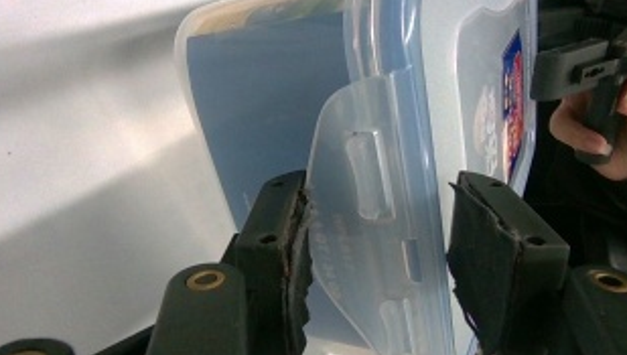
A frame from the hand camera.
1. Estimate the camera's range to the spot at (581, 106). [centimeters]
Estimated at 29.2 cm.
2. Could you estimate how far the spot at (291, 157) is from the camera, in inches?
Maybe 5.2 in.
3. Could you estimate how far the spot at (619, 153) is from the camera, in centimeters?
Its depth is about 31.3 cm.
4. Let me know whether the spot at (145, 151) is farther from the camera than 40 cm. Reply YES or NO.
NO
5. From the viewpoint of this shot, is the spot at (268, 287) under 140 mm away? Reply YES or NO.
YES
